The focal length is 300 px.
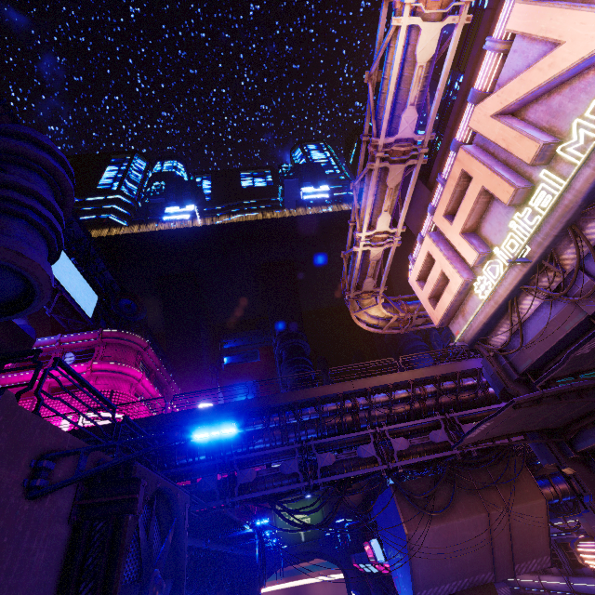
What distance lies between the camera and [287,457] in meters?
19.3

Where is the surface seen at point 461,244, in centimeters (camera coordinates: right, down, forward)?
(674, -216, 1223)

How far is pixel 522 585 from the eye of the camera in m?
37.2

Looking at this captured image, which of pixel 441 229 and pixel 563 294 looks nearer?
pixel 563 294

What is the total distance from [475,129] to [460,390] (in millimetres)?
17264

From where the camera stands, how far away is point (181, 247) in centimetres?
7144

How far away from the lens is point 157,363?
144ft

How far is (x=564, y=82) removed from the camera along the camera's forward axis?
812 centimetres

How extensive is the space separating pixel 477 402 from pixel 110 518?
23152mm

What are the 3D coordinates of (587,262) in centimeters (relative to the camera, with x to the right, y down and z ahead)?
(900, -108, 925)

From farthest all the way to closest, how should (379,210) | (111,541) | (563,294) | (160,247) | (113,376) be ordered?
(160,247) > (113,376) > (379,210) > (563,294) > (111,541)

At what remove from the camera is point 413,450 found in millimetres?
19500

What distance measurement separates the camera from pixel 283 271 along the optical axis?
247ft

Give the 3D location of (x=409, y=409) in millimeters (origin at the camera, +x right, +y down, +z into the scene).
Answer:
(7937, 7937, 21078)

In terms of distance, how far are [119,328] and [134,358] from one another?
4.55 meters

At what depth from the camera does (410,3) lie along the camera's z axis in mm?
9953

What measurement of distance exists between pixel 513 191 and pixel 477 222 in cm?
247

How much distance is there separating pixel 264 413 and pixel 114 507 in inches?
583

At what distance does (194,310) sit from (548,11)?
72792mm

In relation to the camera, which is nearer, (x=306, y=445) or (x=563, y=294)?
(x=563, y=294)

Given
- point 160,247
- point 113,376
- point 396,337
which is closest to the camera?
point 113,376

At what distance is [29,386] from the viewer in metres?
5.16

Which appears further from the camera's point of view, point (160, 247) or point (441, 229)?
point (160, 247)
